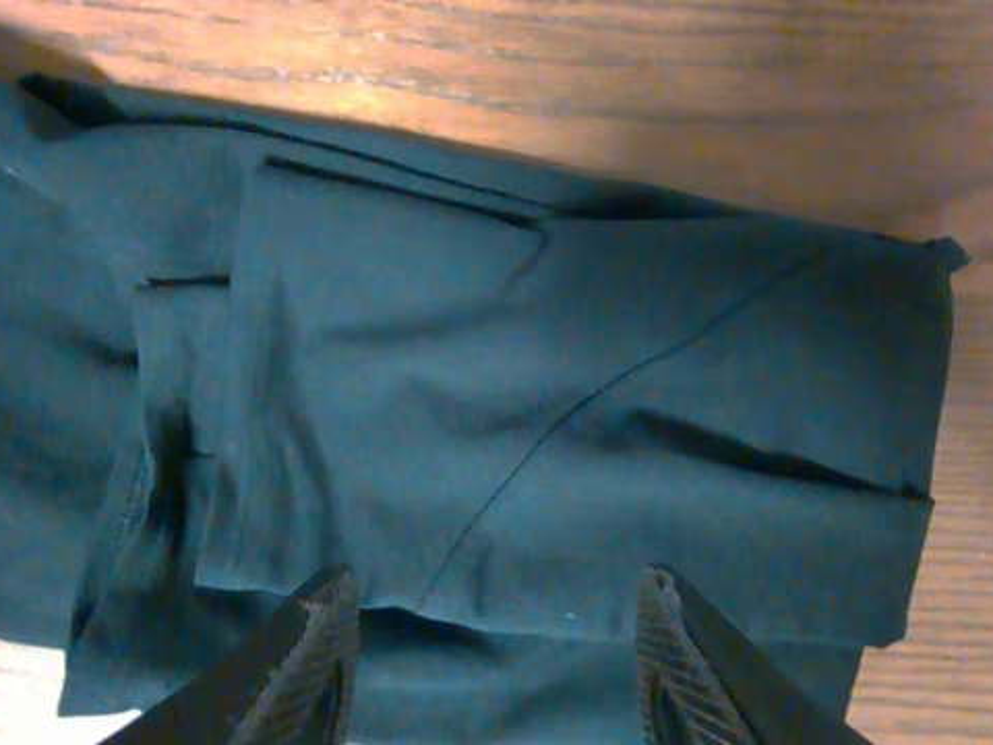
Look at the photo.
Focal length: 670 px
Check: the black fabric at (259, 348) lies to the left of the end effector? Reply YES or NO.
YES
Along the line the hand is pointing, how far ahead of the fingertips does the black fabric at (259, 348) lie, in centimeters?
11.2 centimeters
